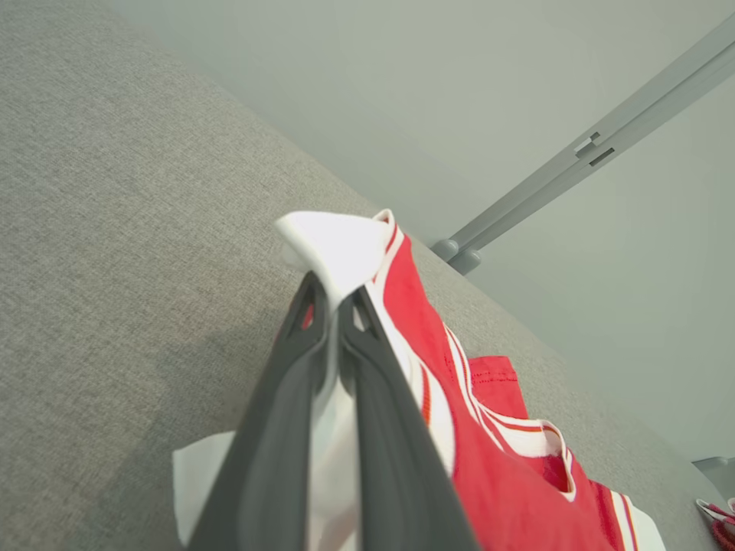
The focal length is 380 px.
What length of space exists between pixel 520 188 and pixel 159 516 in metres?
0.598

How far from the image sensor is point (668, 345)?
0.767m

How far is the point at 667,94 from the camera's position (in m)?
0.486

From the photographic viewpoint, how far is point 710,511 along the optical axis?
0.397 m

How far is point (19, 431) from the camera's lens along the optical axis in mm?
100

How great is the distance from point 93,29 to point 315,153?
0.383 m

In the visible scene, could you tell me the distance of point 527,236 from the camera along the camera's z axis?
2.146ft

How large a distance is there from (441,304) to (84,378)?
0.233 m

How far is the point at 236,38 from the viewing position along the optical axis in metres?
0.486

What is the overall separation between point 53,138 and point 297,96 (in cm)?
42.7

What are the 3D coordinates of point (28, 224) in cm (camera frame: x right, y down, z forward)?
(-13.5, -2.0, 13.0)

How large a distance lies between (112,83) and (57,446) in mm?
204

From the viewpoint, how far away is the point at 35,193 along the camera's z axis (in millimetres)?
137

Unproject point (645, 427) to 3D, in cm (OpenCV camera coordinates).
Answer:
(30.8, 16.9, 44.8)

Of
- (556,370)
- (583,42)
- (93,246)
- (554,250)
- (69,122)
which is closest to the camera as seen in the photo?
(93,246)

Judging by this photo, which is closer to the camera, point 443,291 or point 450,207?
point 443,291

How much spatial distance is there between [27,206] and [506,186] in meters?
0.580

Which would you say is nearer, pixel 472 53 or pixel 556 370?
pixel 556 370

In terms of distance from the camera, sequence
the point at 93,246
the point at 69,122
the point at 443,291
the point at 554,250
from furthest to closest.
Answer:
1. the point at 554,250
2. the point at 443,291
3. the point at 69,122
4. the point at 93,246

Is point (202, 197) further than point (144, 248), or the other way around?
point (202, 197)

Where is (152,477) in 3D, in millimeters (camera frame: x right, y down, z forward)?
(-71, 68, 117)

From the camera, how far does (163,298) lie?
15.0cm

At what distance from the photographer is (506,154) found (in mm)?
553
